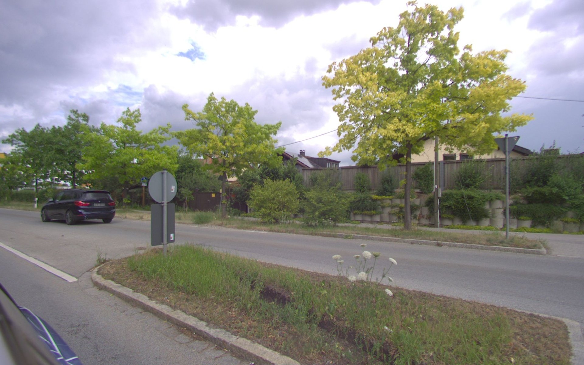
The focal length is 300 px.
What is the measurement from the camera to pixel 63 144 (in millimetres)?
23782

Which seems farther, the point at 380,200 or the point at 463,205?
the point at 380,200

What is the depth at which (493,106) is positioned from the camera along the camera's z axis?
761 cm

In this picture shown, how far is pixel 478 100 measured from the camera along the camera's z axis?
7732 mm

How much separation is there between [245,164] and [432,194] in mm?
9766

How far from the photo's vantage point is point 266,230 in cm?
1136

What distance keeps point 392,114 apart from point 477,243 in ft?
17.5

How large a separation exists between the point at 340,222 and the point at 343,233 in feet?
4.38

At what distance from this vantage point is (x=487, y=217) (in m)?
13.2

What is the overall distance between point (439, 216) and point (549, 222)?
12.8ft

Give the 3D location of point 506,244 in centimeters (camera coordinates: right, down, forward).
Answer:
(541, 151, 751)

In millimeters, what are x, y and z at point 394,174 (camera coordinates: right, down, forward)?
(6274, -398, 17737)

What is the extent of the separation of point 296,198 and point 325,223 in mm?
3273

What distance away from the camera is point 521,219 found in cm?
1249

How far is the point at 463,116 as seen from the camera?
8.26 m

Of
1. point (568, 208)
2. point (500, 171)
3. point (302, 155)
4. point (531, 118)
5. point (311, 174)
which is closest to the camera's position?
point (531, 118)

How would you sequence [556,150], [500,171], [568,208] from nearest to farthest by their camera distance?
[568,208] → [556,150] → [500,171]

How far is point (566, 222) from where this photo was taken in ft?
37.9

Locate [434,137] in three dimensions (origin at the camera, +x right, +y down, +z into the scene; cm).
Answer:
(463, -134, 957)

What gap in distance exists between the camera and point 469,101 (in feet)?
26.5

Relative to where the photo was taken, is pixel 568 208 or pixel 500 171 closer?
pixel 568 208

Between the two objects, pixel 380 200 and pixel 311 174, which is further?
pixel 311 174

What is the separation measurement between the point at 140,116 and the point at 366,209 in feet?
53.2
